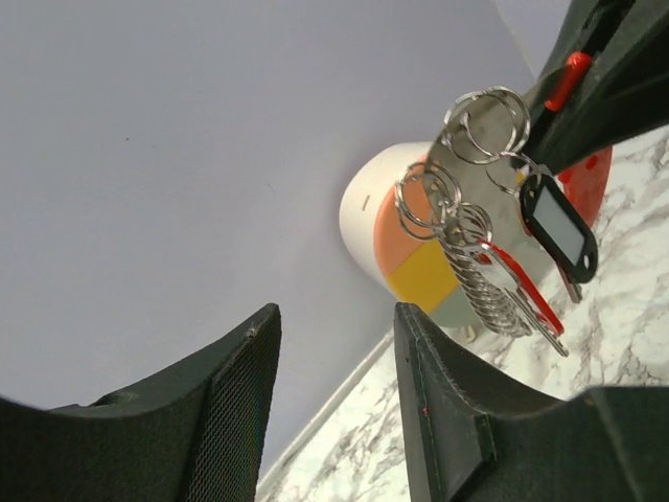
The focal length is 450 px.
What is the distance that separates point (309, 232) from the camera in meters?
0.70

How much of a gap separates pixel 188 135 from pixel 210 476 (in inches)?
23.34

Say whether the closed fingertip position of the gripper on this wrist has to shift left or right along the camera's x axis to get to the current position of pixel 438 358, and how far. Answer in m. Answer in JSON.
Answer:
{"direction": "right", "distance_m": 0.021}

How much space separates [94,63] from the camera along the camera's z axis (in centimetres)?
55.7

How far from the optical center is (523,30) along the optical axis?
802 mm

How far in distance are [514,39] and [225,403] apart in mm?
922

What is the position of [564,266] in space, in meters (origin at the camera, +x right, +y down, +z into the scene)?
(0.081, 0.005, 0.153)

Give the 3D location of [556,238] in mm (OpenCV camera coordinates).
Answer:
(76, -4, 150)

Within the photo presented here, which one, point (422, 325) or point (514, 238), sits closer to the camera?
point (422, 325)

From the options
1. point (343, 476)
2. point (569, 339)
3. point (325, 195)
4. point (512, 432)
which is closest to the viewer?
point (512, 432)

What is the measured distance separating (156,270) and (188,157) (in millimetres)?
158

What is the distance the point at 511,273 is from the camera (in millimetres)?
153

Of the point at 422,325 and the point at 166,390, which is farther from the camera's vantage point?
the point at 422,325

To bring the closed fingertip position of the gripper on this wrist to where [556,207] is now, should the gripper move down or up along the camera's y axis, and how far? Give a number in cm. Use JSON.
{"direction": "up", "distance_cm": 3.5}

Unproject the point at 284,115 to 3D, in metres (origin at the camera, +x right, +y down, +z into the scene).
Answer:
(-0.071, -0.196, 0.661)

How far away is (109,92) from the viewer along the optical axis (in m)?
0.57

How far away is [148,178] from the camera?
0.60 meters

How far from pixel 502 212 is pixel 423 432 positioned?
0.291ft

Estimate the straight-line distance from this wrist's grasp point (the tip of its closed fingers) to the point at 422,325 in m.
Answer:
0.04

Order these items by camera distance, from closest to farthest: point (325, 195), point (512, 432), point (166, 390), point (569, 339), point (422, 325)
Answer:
point (512, 432) → point (166, 390) → point (422, 325) → point (569, 339) → point (325, 195)

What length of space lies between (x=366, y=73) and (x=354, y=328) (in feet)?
1.35

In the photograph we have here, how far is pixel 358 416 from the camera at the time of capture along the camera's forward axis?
2.223ft

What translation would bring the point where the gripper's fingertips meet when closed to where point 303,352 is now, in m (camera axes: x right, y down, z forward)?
(-0.050, 0.144, 0.582)

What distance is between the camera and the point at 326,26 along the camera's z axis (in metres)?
0.67

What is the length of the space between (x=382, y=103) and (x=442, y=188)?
615mm

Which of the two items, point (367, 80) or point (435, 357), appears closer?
point (435, 357)

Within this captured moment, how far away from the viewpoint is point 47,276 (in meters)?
0.57
